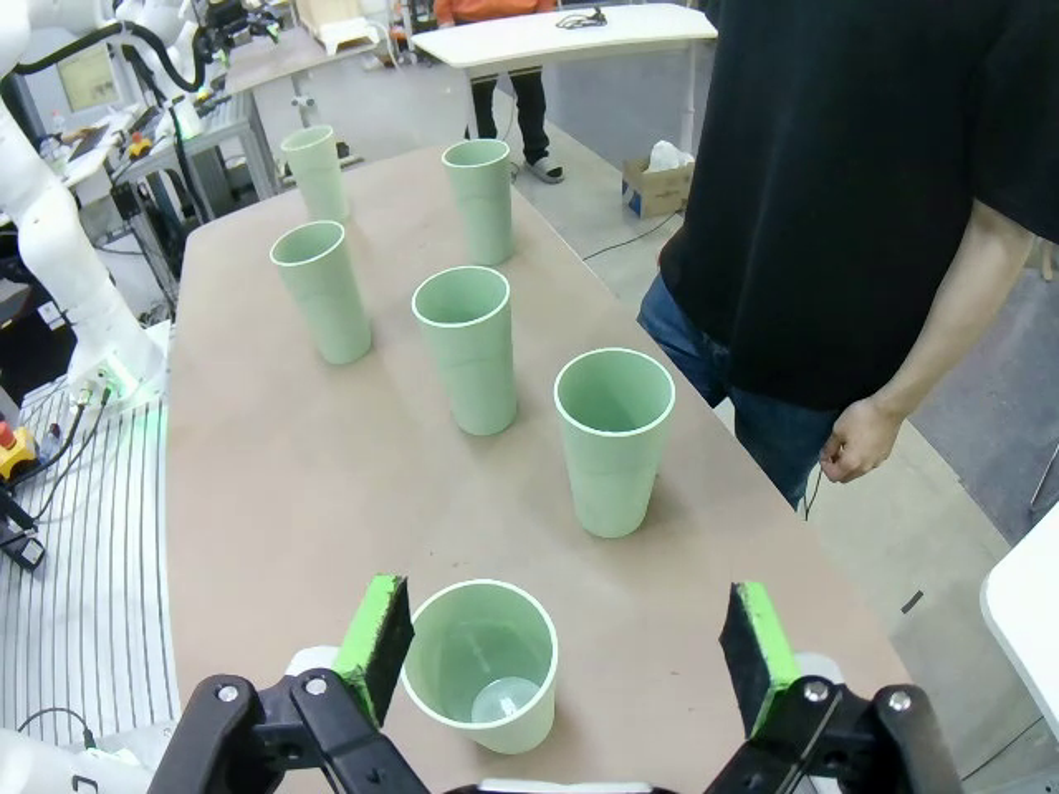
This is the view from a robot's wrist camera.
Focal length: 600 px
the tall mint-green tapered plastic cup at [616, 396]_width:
7.5cm
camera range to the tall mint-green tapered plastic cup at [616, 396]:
49.5cm
